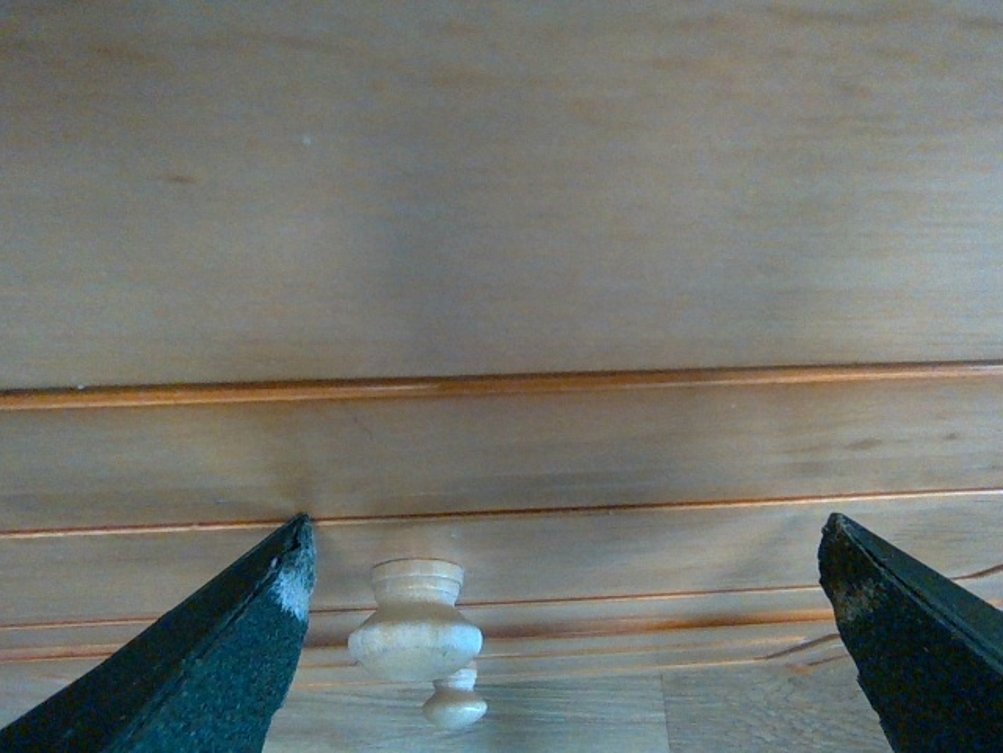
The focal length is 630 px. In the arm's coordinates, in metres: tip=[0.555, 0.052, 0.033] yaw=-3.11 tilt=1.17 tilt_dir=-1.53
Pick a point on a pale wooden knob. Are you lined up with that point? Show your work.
Pale wooden knob: at (414, 636)
Going straight down, the gripper lands at: (551, 524)
Error right in the picture: about -0.024 m
Error up in the picture: about -0.011 m
Picture right, in the arm's axes = (cos(yaw), sin(yaw)) = (cos(-3.11), sin(-3.11)) = (-1.000, -0.032)
Picture up, in the arm's axes = (-sin(yaw), cos(yaw)) = (0.032, -1.000)
Move = error right * picture right + error up * picture up = -0.024 * (-1.000, -0.032) + (-0.011) * (0.032, -1.000) = (0.024, 0.012) m
Goal = tip + move = (0.555, 0.052) + (0.024, 0.012) = (0.579, 0.064) m
Distance to move = sqrt(0.024^2 + 0.012^2) = 0.027 m
Lined up (within 0.02 m)? 0.027 >= 0.02, so no
